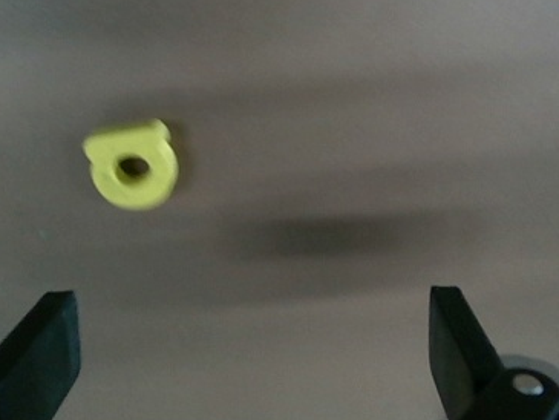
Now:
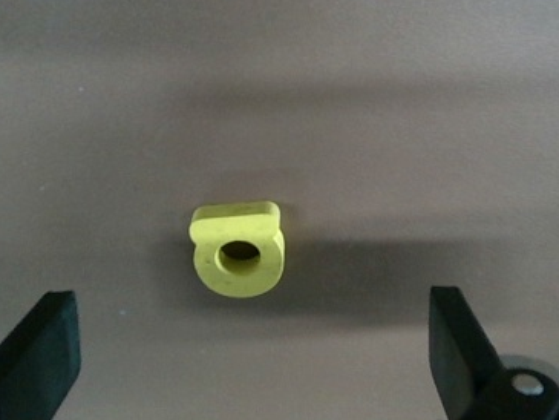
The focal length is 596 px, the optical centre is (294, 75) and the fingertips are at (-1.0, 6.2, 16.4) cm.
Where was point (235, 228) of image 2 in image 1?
[124, 144]
